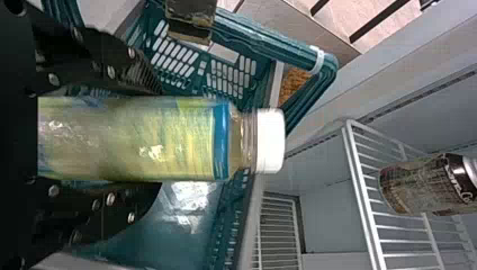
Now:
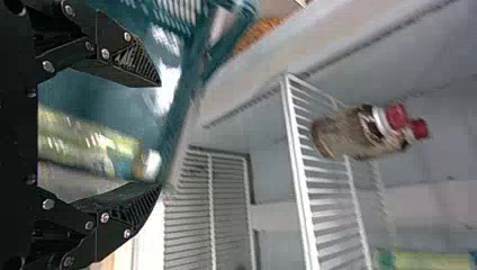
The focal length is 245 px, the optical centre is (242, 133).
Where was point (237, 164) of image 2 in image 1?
[286, 208]
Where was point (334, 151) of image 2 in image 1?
[412, 207]
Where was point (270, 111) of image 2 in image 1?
[325, 155]
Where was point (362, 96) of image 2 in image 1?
[435, 140]
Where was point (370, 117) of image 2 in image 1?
[460, 170]
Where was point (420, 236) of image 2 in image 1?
out of view
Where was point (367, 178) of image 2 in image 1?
[449, 235]
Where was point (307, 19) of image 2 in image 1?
[373, 65]
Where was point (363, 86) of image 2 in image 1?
[436, 128]
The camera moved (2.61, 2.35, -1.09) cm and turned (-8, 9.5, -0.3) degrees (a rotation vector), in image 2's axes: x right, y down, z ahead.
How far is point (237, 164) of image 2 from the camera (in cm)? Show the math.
In image 1: (286, 208)
Lens distortion: small
Corrected for the turn = (286, 208) rotated by (8, -9.5, 0.3) degrees = (244, 171)
Disparity in x = 244 - 237 = 7 px, too small to triangulate
Depth ≈ 91.7 cm
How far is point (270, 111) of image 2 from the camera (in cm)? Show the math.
In image 1: (325, 155)
Lens distortion: small
Corrected for the turn = (325, 155) rotated by (8, -9.5, 0.3) degrees = (282, 121)
Disparity in x = 282 - 270 = 12 px
Pixels from centre = 282 - 242 = 40 px
Depth = (focal length · move right - pixels from centre · move ahead) / disparity = (245 · 2.61 - 40 · (-1.09)) / 12 = (639.45 - (-43.6)) / 12 = 683.05 / 12 = 56.9 cm
